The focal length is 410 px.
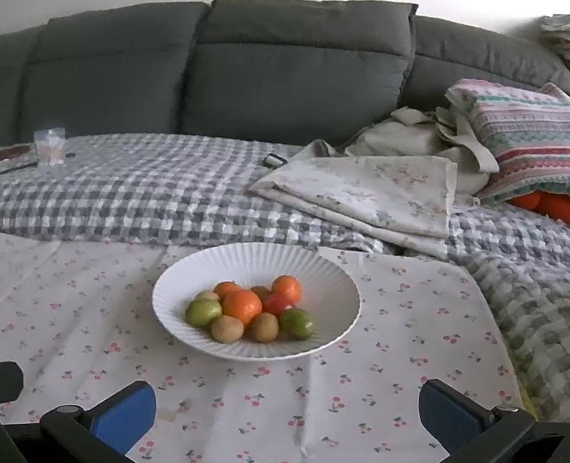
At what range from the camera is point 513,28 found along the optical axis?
1104mm

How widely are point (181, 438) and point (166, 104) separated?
0.988 meters

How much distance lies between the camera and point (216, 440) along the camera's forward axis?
0.285 meters

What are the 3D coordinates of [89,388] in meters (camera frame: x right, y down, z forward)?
(-0.182, 0.140, 0.325)

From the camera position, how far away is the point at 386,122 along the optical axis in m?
0.929

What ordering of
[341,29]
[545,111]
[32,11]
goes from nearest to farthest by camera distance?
1. [545,111]
2. [341,29]
3. [32,11]

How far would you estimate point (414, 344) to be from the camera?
15.53 inches

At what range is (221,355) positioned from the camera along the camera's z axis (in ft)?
1.066

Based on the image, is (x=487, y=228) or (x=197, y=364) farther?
(x=487, y=228)

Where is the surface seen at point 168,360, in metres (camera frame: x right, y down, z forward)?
(-0.115, 0.124, 0.372)

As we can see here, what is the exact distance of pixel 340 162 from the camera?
2.488 feet

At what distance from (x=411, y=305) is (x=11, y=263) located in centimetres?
57.8

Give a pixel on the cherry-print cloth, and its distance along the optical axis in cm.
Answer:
(69, 323), 41.0 cm

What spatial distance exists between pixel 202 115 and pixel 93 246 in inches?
23.49

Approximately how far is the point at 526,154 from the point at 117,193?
2.272 feet

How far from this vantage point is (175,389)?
1.115 ft

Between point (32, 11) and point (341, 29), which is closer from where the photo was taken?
point (341, 29)

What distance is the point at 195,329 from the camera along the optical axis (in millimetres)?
380
